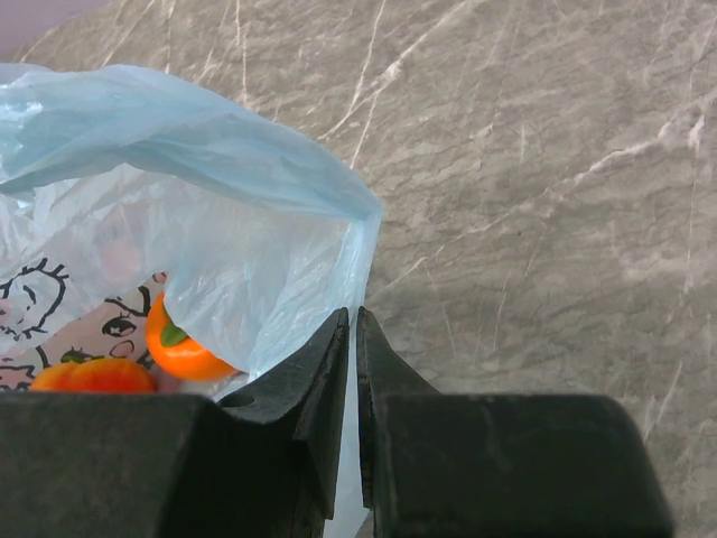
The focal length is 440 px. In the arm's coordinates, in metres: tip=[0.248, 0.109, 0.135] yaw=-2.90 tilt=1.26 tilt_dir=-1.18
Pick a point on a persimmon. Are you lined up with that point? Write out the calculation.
Persimmon: pixel (175, 352)
Spot straight below the gripper: (450, 368)
Error right in the image ≈ -0.155 m
Error up in the image ≈ 0.008 m
Image right, in the arm's axes = (cos(yaw), sin(yaw)) = (cos(-2.90), sin(-2.90)) = (-0.971, -0.239)
Image up, in the arm's axes = (-sin(yaw), cos(yaw)) = (0.239, -0.971)
Move = error right × image right + error up × image up = -0.155 × (-0.971, -0.239) + 0.008 × (0.239, -0.971) = (0.152, 0.029) m
New position = tip + move = (0.248, 0.109) + (0.152, 0.029) = (0.400, 0.138) m
Distance to move = √(0.152² + 0.029²) = 0.155 m
Lined up (within 0.02 m)? 0.155 ≥ 0.02, so no
